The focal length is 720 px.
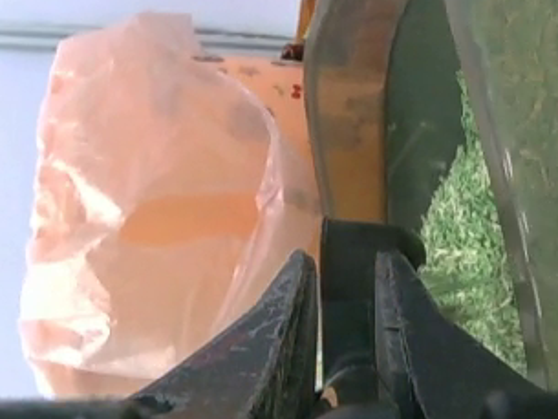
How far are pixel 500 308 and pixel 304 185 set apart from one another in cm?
11.9

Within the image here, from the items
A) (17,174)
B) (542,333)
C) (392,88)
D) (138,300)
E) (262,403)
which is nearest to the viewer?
(262,403)

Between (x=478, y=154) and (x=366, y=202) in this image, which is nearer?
(x=478, y=154)

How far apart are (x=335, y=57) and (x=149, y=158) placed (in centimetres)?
10.5

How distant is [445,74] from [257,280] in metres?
0.151

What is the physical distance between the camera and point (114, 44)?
1.322 feet

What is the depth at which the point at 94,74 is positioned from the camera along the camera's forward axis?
1.291 ft

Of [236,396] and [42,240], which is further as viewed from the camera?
[42,240]

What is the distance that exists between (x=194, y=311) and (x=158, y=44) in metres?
0.147

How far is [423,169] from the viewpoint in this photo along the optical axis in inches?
15.43

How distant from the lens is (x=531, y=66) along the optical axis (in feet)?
0.522

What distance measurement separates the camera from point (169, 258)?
0.356 m

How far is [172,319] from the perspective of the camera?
1.173 feet

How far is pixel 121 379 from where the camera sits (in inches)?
14.81

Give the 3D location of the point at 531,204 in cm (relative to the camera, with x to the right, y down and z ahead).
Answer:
(5.7, -0.1, 15.7)

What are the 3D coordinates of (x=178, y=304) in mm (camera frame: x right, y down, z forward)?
(-47, 45, 357)

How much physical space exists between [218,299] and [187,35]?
0.177m

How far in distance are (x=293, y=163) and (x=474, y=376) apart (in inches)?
11.64

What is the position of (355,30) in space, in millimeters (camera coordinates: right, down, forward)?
(38, -88, 346)

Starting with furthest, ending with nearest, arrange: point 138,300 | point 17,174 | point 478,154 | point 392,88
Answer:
point 17,174
point 392,88
point 138,300
point 478,154

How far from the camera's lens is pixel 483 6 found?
0.535 ft

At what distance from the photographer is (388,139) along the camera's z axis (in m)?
0.407

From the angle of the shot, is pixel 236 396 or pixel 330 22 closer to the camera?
pixel 236 396
